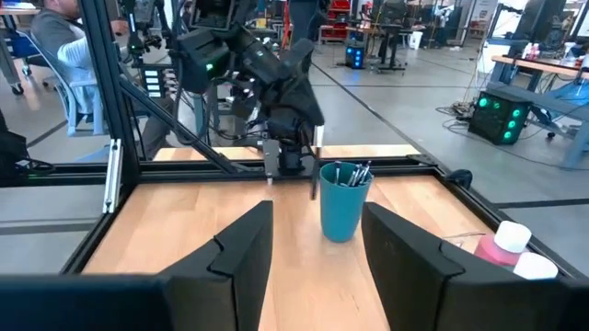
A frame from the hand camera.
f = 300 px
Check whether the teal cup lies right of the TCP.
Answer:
Yes
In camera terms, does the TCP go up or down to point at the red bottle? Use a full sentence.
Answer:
In image space, the end effector points at the red bottle after moving down.
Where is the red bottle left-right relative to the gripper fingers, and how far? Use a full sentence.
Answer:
The off-center distance of the red bottle from the gripper centerline is 212 mm right.
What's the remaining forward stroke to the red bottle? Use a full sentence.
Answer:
The approach depth from the fingertips to the red bottle is about 171 mm.
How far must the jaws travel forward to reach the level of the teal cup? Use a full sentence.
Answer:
The forward offset of the teal cup from the gripper's fingertips along the gripper's pointing direction is 325 mm.
